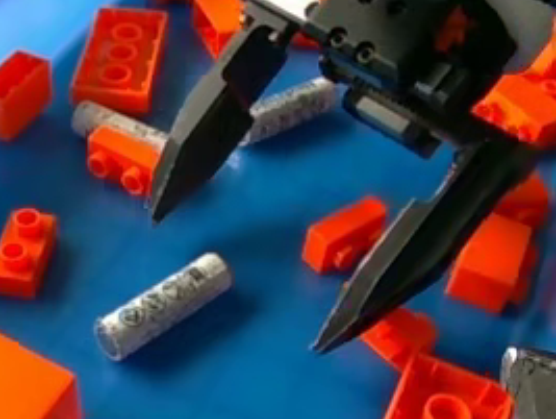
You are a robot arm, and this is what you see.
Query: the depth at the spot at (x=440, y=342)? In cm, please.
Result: Approx. 25.7 cm
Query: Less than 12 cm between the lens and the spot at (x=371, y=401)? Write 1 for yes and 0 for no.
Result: 0
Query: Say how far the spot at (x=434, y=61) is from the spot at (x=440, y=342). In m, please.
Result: Approx. 0.083 m
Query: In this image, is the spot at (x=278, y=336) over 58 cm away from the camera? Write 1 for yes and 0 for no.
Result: 0
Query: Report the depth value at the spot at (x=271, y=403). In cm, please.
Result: Approx. 23.4 cm
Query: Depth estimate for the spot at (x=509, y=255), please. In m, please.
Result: Approx. 0.269 m
